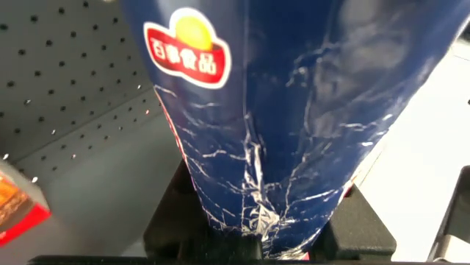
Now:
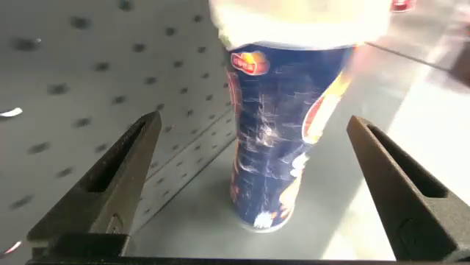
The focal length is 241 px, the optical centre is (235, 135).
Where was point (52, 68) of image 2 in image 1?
[94, 17]
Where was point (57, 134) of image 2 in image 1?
[92, 50]
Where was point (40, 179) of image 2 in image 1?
[81, 73]
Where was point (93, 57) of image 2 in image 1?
[112, 15]
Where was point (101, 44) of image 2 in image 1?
[116, 9]
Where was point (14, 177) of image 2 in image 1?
[71, 67]
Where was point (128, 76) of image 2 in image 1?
[128, 28]
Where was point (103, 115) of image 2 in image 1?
[114, 47]
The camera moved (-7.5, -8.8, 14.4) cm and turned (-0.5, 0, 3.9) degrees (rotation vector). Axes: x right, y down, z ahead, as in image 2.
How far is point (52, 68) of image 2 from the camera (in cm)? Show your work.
Same point in image 1: (94, 17)
Lens distortion: small
With the camera's turn undone = (94, 17) rotated by (0.5, 0, -3.9) degrees = (86, 24)
Disparity in y = 24 - 68 = -44 px
Pixels from centre = 24 - 135 = -111 px
Depth = (focal length * move down - pixels from centre * move ahead) / disparity = (241 * (-8.8) - (-111) * 14.4) / (-44) = (-2120.8 - (-1598.4)) / (-44) = -522.4 / (-44) = 11.9 cm
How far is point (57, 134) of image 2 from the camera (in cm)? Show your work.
Same point in image 1: (92, 50)
Lens distortion: small
With the camera's turn undone = (92, 50) rotated by (0.5, 0, -3.9) degrees = (86, 58)
Disparity in y = 58 - 134 = -76 px
Pixels from centre = 58 - 135 = -77 px
Depth = (focal length * move down - pixels from centre * move ahead) / disparity = (241 * (-8.8) - (-77) * 14.4) / (-76) = (-2120.8 - (-1108.8)) / (-76) = -1012 / (-76) = 13.3 cm
